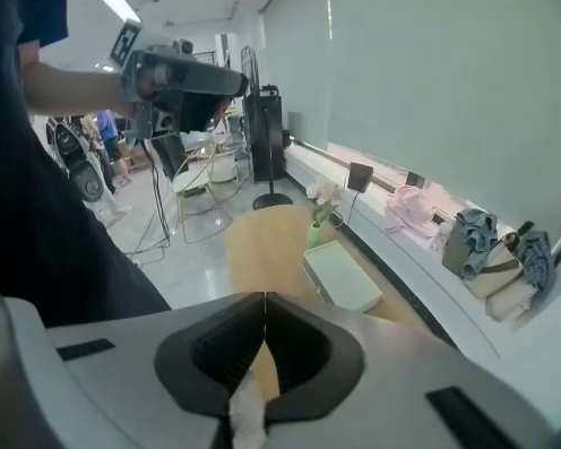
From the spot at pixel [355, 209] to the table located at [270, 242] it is 3 feet.
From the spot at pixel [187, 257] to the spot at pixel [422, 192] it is 6 feet.
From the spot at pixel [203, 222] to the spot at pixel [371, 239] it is 5 feet.
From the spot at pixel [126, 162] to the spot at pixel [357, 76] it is 15 feet.
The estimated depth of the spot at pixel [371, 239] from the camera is 4 feet.
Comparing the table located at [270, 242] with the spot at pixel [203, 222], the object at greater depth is the spot at pixel [203, 222].
